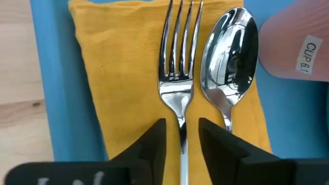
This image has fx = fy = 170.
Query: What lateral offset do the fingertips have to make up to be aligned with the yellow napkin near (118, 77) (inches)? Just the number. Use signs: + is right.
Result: -1.5
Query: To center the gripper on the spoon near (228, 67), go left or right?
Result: right
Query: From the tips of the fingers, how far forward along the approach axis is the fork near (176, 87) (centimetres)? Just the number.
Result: 0.8
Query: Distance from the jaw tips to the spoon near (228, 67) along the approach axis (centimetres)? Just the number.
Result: 2.0
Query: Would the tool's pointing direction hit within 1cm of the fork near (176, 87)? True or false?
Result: False.
